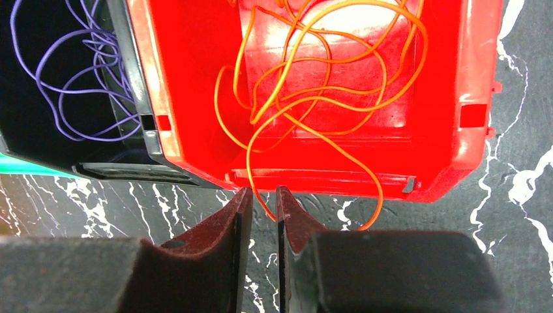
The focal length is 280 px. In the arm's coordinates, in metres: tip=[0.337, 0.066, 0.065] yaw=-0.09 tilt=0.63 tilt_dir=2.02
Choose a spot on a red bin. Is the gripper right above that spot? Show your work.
Red bin: pixel (473, 78)
Spot straight below the gripper: (268, 185)
Gap right in the picture: about 0.078 m
Gap up in the picture: about 0.061 m
Picture right, in the arm's axes = (cos(yaw), sin(yaw)) = (cos(-0.09), sin(-0.09)) = (0.996, -0.090)
Picture up, in the arm's axes = (-sin(yaw), cos(yaw)) = (0.090, 0.996)
Move = gap right * picture right + gap up * picture up = 0.078 * (0.996, -0.090) + 0.061 * (0.090, 0.996) = (0.083, 0.054) m
Goal = tip + move = (0.337, 0.066) + (0.083, 0.054) = (0.420, 0.120) m
Distance to move = sqrt(0.083^2 + 0.054^2) = 0.099 m
Lined up (within 0.02 m)? 0.099 >= 0.02, so no
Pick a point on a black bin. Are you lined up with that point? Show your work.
Black bin: pixel (138, 87)
Spot straight below the gripper: (268, 185)
Gap right in the picture: about -0.043 m
Gap up in the picture: about 0.055 m
Picture right, in the arm's axes = (cos(yaw), sin(yaw)) = (cos(-0.09), sin(-0.09)) = (0.996, -0.090)
Picture up, in the arm's axes = (-sin(yaw), cos(yaw)) = (0.090, 0.996)
Move = gap right * picture right + gap up * picture up = -0.043 * (0.996, -0.090) + 0.055 * (0.090, 0.996) = (-0.038, 0.059) m
Goal = tip + move = (0.337, 0.066) + (-0.038, 0.059) = (0.299, 0.125) m
Distance to move = sqrt((-0.038)^2 + 0.059^2) = 0.070 m
Lined up (within 0.02 m)? 0.070 >= 0.02, so no
